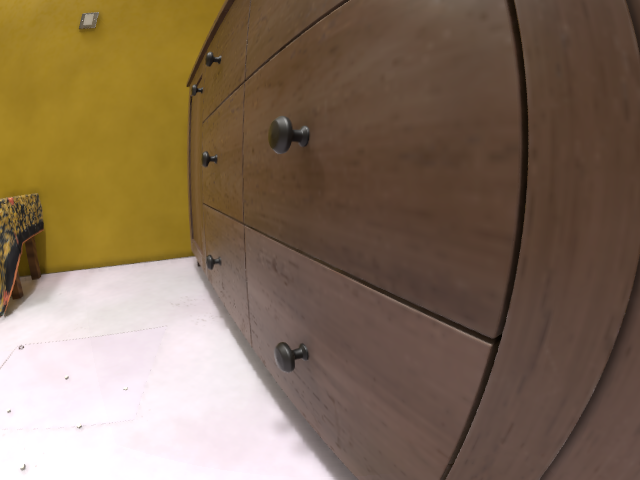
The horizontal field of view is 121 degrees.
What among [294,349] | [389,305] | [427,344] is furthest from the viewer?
[294,349]

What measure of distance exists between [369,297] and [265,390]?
384 mm

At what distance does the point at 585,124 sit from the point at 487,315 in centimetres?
9.8

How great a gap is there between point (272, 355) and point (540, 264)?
380 mm

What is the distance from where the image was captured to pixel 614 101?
6.5 cm

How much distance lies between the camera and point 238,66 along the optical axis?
0.43 m

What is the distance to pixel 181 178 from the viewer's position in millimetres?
1238

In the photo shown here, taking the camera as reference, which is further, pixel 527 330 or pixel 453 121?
pixel 453 121

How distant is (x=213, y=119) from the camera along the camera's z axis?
61.0cm

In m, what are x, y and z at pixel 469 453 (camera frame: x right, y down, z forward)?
(0.090, 0.129, 0.135)

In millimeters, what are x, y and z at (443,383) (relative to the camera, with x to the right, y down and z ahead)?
(73, 85, 155)

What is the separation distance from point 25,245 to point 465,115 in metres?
1.48

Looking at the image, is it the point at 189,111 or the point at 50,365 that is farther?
the point at 189,111

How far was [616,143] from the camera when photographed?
0.226ft

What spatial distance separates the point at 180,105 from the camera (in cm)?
116.1

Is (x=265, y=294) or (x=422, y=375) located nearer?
(x=422, y=375)

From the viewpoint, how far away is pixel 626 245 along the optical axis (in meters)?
0.07

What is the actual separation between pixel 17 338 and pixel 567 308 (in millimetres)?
1014

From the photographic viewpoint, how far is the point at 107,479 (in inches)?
9.49

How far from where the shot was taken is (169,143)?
1176 millimetres

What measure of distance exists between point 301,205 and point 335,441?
0.831 feet

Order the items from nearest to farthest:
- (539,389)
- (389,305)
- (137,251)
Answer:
(539,389), (389,305), (137,251)

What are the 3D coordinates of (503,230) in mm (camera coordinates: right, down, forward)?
(83, -4, 120)
